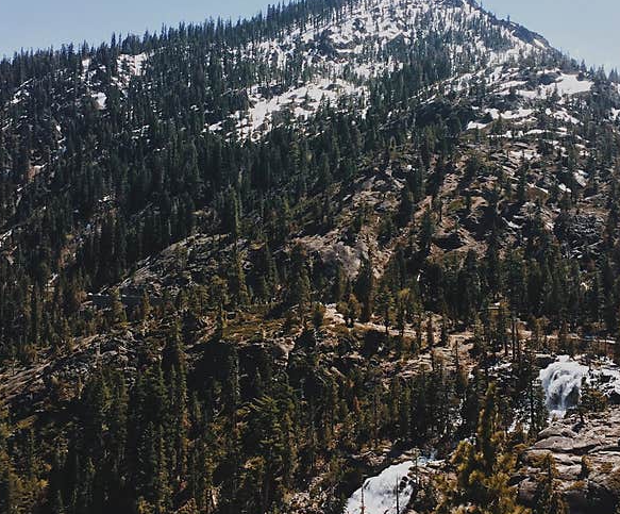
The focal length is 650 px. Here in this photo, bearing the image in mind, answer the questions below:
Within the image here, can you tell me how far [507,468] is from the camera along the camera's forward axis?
170 ft

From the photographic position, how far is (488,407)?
51.0 metres

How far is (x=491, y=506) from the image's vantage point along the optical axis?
47.4 meters

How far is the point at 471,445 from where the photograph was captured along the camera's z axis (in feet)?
163

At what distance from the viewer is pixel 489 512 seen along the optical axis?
1859 inches
